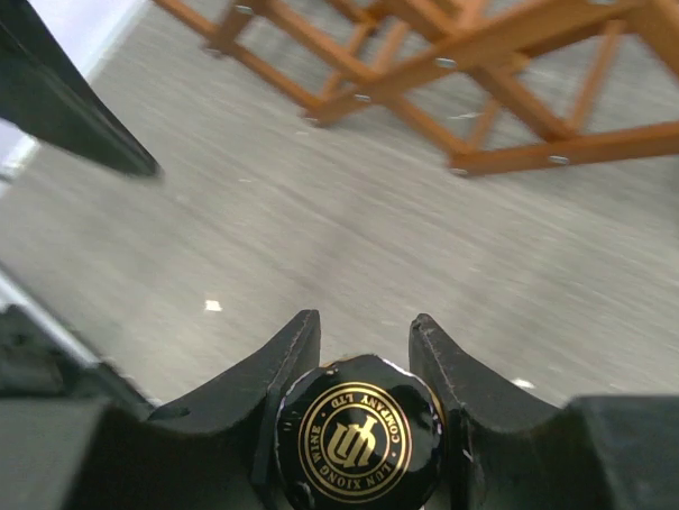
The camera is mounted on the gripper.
Guess how far the spot at (20, 338) is from the lens. I need it in inches.
About 19.3 inches from the camera.
So how far is the spot at (258, 325) from the spot at (271, 43) (inches)?
Around 12.1 inches, point to point.
Is the camera more than 5.5 inches away from the spot at (338, 430)?
No
How far does the spot at (258, 325) lie from the point of view of this shot (inches)?
That's 17.3 inches.
Length of the straight line joining the spot at (78, 126) and the spot at (338, 430) (inches)?
roughly 7.1 inches
